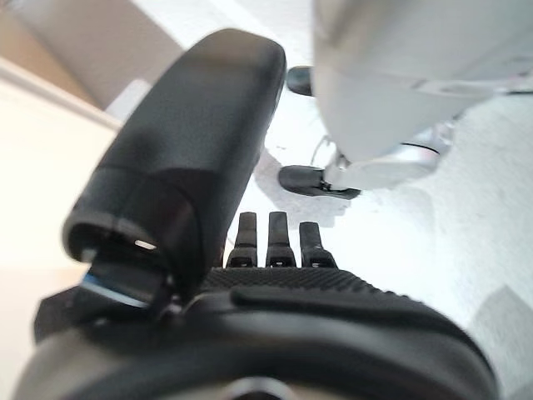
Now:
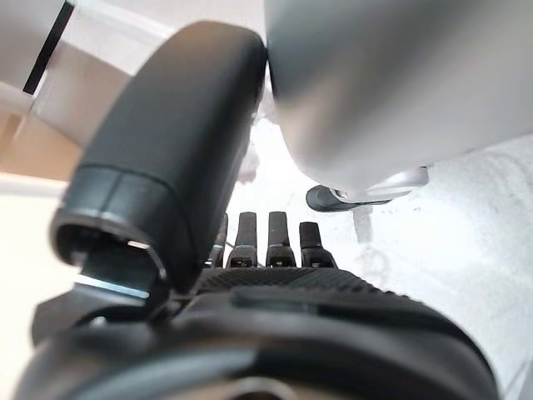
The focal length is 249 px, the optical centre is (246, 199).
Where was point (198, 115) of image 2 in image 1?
moved
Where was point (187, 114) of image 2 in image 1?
moved
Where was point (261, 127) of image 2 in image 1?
hidden
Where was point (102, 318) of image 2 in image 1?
moved
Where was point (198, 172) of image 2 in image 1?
on the gripper
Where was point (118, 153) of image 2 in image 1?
moved
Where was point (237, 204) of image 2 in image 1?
hidden
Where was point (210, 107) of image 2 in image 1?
moved
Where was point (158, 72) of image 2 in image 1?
moved
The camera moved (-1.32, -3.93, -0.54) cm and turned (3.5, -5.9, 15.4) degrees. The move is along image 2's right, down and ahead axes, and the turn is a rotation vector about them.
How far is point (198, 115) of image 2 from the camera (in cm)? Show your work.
Match in image 1: it moved, so can't triangulate
Estimated depth ≈ 5.9 cm
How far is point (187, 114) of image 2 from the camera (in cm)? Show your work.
Match in image 1: it moved, so can't triangulate
Estimated depth ≈ 5.8 cm
